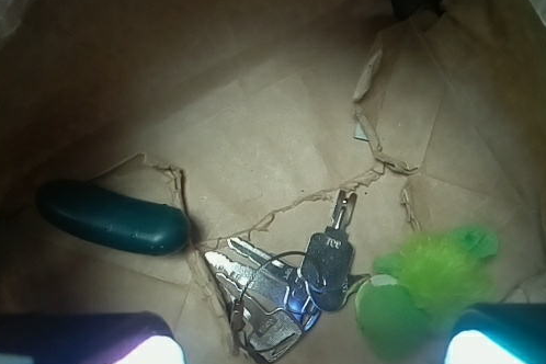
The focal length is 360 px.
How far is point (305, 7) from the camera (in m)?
0.18
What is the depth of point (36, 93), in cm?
13.8
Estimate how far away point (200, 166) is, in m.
0.18
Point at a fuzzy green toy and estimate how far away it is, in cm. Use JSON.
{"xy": [439, 275], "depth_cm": 14.6}
